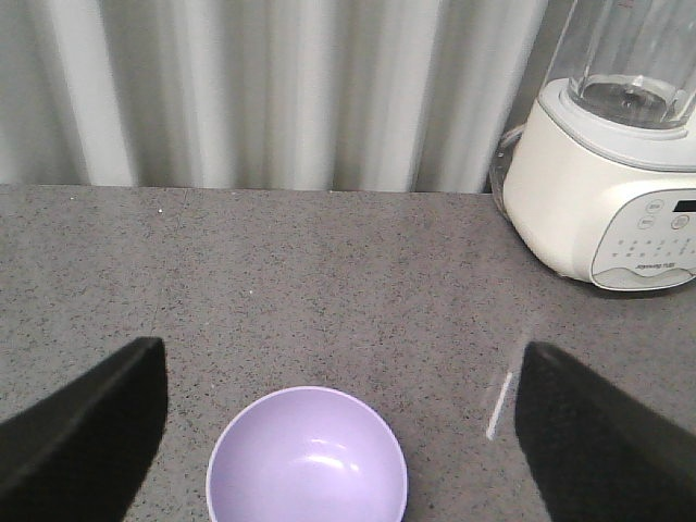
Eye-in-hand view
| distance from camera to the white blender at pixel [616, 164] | 515 millimeters |
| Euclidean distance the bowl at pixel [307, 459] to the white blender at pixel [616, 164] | 385 millimeters |
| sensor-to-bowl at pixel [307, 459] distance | 414 millimeters |
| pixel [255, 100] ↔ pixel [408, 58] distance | 194 millimeters |
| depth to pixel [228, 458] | 381 millimeters |
